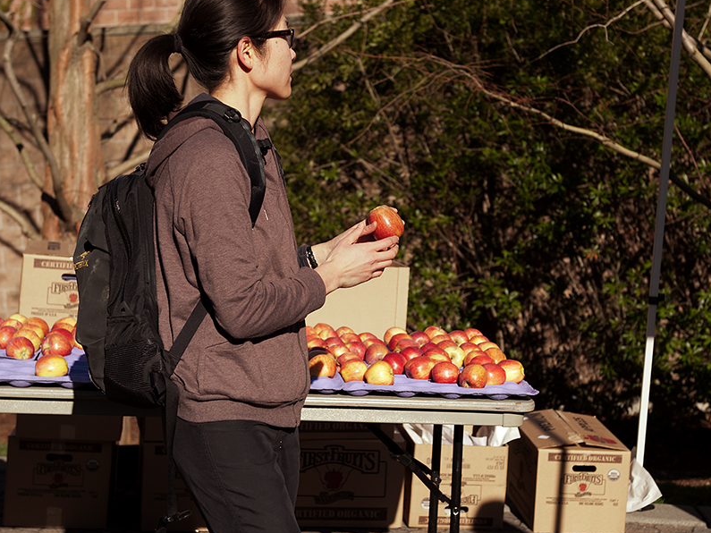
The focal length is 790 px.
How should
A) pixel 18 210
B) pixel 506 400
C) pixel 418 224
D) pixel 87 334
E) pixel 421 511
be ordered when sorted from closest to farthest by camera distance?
pixel 87 334 < pixel 506 400 < pixel 421 511 < pixel 418 224 < pixel 18 210

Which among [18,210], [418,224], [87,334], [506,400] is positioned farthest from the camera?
[18,210]

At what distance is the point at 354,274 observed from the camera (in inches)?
77.6

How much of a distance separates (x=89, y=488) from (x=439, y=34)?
431 centimetres

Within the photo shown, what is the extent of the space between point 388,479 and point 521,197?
2.67 meters

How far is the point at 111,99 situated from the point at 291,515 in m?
5.96

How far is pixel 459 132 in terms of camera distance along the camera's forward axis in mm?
6125

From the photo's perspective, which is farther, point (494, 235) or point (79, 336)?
point (494, 235)

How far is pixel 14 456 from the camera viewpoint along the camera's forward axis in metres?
4.12

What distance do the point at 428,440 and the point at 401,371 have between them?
1.47 meters

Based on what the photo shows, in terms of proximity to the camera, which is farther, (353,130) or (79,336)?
(353,130)

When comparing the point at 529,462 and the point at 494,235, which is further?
the point at 494,235

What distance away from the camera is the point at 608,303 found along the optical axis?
644 centimetres

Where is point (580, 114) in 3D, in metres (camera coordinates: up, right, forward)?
(1.05, 1.56, 5.44)

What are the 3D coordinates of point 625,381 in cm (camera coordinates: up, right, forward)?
(-94, 220, 642)

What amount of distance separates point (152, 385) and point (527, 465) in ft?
9.61

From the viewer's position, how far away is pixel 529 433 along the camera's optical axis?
4.36m

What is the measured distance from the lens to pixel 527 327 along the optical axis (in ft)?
21.8

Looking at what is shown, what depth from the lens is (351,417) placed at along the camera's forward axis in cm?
284

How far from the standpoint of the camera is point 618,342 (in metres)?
6.18

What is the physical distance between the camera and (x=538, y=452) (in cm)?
406

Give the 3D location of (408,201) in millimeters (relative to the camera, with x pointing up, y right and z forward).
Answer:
(520, 424, 6350)

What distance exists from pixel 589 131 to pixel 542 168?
0.64 m
